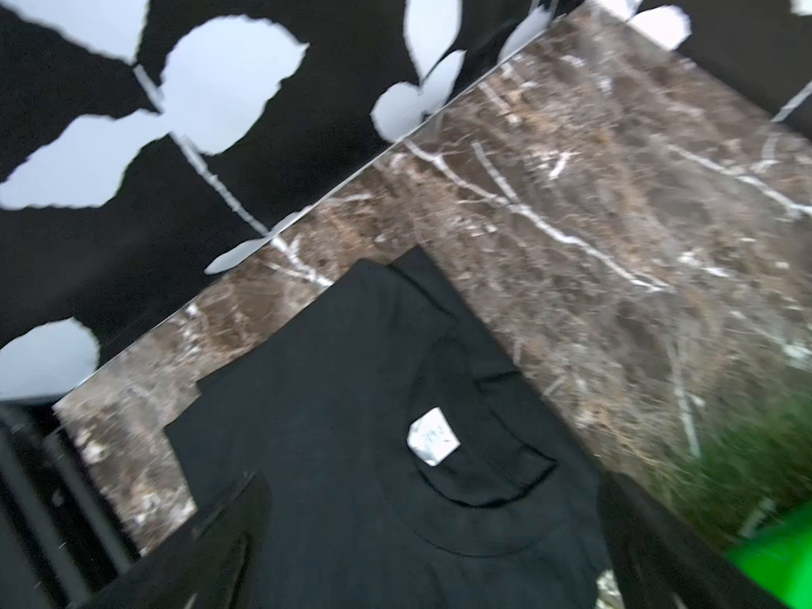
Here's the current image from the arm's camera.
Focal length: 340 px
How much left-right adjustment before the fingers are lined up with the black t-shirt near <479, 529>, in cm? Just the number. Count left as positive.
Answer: -3.0
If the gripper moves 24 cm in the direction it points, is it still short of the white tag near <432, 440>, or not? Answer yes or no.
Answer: no
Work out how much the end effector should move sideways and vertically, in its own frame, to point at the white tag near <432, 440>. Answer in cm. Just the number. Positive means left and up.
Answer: [0.1, -11.0]
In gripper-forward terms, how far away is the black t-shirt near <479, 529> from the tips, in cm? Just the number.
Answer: 7.4
